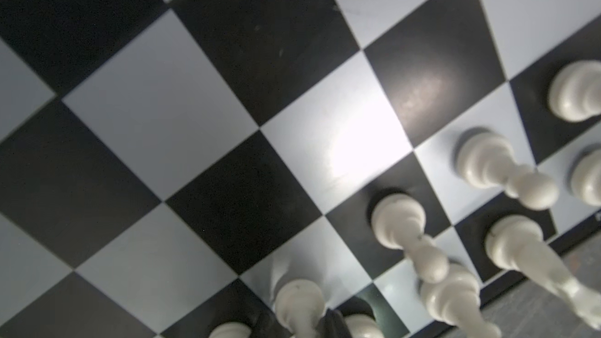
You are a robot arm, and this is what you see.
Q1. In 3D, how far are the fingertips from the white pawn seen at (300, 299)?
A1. 0.8 cm

